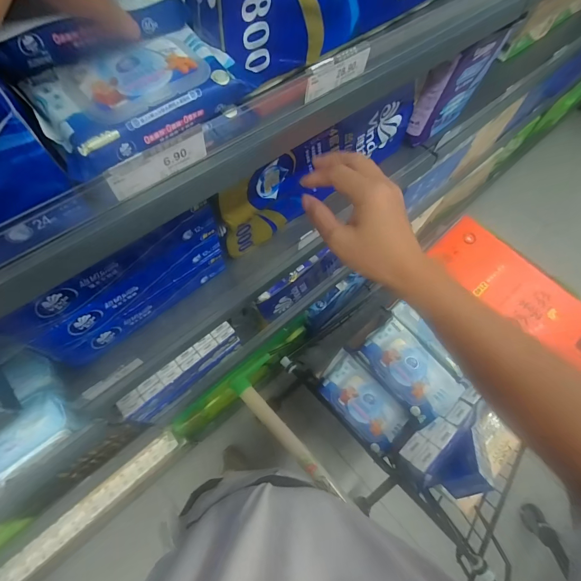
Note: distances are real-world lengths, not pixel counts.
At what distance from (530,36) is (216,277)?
57.33 inches

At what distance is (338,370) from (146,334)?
0.376 metres

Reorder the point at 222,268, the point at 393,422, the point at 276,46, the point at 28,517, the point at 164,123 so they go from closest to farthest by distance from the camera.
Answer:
the point at 164,123, the point at 276,46, the point at 393,422, the point at 222,268, the point at 28,517

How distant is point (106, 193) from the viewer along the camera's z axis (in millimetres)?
292

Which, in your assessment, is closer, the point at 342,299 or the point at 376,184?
the point at 376,184

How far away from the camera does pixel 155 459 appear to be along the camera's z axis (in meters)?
1.071

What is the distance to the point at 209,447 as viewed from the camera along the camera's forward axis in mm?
1277

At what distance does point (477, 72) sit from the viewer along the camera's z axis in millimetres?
793

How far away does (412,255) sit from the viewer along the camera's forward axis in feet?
0.841

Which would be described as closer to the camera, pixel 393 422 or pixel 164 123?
pixel 164 123

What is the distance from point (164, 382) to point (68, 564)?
0.799m

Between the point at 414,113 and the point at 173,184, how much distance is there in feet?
2.319

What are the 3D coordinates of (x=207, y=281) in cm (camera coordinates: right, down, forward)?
(-16.8, -1.8, 65.3)

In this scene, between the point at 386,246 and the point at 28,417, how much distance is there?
62.4 cm

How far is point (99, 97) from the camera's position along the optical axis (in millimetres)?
270

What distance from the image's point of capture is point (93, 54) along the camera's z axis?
0.295m

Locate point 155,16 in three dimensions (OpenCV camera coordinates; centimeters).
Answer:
(-12.4, -25.2, 29.6)

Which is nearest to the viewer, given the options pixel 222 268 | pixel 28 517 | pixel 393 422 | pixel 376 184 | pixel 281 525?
pixel 376 184

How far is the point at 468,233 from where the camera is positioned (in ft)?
2.100

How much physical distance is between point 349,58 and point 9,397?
0.590 meters

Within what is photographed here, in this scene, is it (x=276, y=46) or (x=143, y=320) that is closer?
(x=276, y=46)

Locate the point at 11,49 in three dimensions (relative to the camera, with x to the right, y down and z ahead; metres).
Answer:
(-0.230, -0.199, 0.267)

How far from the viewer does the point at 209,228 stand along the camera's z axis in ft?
1.793
